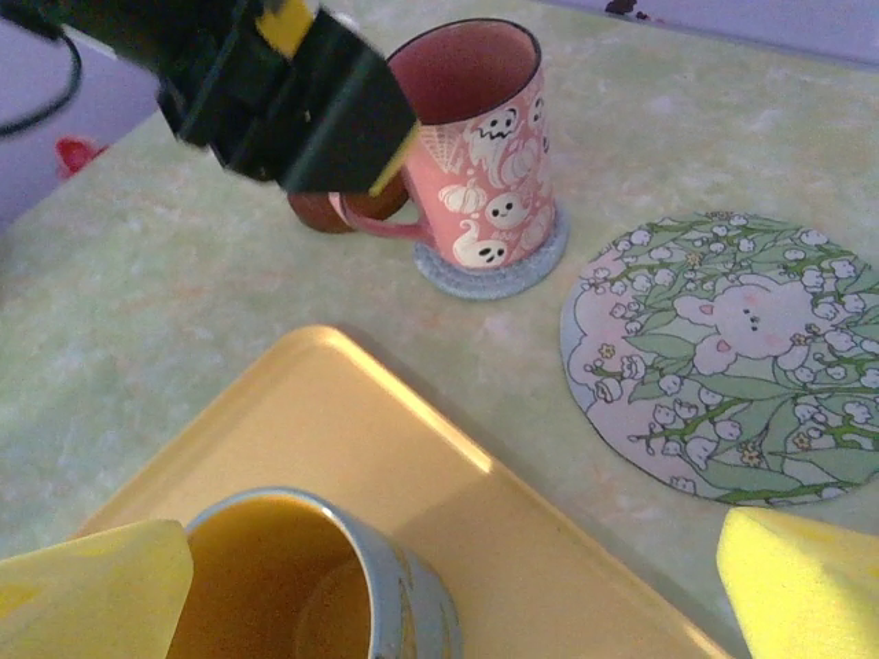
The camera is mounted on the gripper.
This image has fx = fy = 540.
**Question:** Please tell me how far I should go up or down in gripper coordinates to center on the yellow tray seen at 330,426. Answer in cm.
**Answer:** down by 11.3

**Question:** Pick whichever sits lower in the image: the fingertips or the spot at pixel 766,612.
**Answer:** the spot at pixel 766,612

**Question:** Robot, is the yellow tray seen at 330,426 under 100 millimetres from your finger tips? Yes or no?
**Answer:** no

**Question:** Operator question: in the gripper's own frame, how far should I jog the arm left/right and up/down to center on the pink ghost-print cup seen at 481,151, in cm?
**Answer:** right by 1.7, up by 4.2

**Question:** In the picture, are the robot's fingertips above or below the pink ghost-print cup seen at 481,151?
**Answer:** below

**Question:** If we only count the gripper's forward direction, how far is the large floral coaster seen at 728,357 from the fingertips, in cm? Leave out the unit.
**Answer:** 18.3

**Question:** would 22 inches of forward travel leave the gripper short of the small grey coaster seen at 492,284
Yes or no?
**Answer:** no

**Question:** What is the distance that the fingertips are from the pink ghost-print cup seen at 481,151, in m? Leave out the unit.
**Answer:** 0.209

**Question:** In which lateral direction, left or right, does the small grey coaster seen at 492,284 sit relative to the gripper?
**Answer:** right

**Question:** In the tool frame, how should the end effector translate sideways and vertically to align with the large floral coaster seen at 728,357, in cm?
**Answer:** right by 15.1, down by 6.0

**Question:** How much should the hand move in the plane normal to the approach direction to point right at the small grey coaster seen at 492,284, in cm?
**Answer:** right by 2.9, down by 4.4

